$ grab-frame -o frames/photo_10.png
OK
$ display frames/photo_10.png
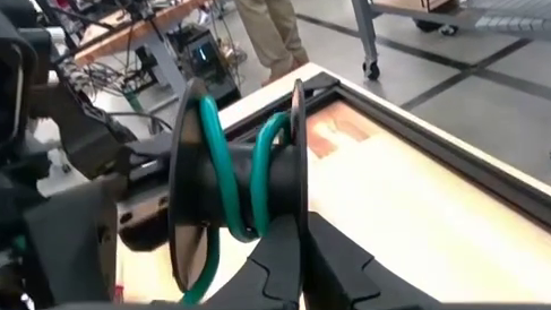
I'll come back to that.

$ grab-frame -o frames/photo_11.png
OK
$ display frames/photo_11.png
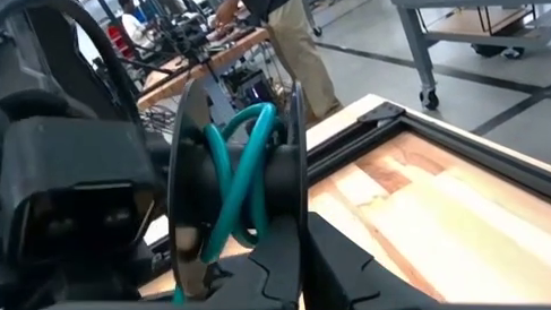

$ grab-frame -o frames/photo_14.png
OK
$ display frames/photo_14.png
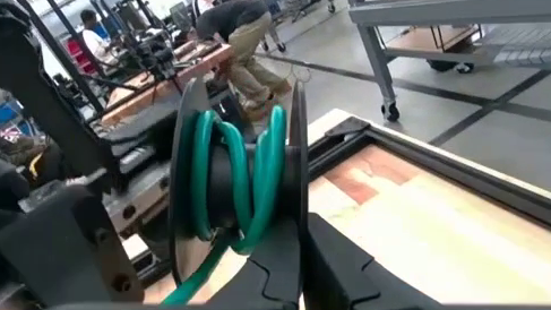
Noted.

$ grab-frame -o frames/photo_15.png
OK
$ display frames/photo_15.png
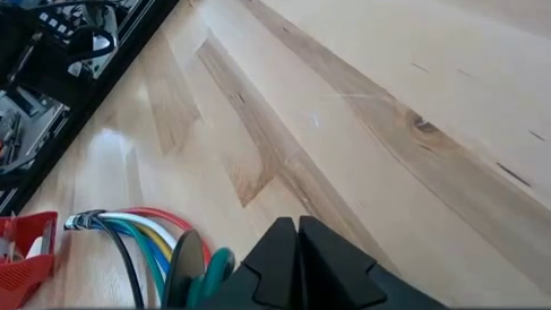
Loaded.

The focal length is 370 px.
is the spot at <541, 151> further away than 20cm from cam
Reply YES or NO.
NO
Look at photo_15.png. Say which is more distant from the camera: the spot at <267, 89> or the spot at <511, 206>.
the spot at <267, 89>
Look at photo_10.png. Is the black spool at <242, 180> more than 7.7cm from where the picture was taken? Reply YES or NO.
YES
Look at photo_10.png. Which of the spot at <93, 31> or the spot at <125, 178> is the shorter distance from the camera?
the spot at <125, 178>
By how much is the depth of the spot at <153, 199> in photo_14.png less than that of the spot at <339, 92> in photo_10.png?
46.0cm
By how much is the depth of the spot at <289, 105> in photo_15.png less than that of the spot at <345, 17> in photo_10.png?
297.8cm
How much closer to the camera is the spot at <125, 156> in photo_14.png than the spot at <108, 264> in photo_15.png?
10.2cm
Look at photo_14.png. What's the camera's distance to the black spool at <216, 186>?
10.8cm
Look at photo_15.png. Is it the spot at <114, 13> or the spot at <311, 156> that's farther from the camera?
the spot at <114, 13>
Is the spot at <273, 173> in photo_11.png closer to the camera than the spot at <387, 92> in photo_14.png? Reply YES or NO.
YES
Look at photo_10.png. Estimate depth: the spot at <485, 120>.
158.8cm
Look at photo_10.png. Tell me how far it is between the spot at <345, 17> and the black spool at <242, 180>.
334.7cm
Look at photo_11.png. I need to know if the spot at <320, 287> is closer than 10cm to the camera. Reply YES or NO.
YES
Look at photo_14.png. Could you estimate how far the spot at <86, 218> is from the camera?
11.4cm
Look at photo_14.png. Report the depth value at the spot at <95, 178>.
13.7cm
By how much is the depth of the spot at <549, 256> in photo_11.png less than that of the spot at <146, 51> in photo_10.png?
174.4cm
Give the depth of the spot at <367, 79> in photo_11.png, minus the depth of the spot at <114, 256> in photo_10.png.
284.0cm
